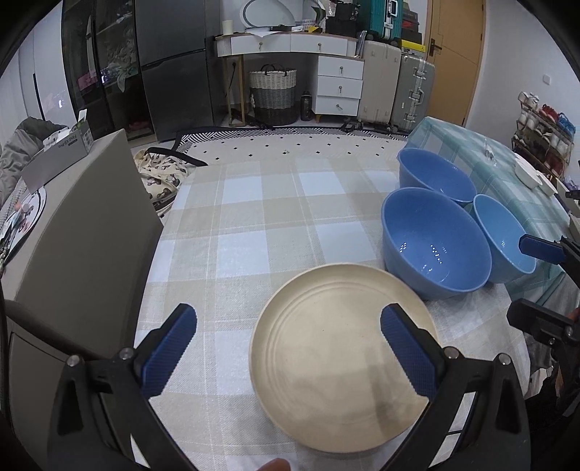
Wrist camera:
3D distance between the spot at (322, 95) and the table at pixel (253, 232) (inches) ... 58.4
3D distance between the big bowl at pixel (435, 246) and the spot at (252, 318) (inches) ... 10.9
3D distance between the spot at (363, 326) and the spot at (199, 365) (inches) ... 7.3
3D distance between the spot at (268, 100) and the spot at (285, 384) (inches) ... 64.5
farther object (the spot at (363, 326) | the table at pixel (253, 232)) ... table at pixel (253, 232)
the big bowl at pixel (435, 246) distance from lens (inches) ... 11.1
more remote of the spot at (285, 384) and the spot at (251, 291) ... spot at (251, 291)
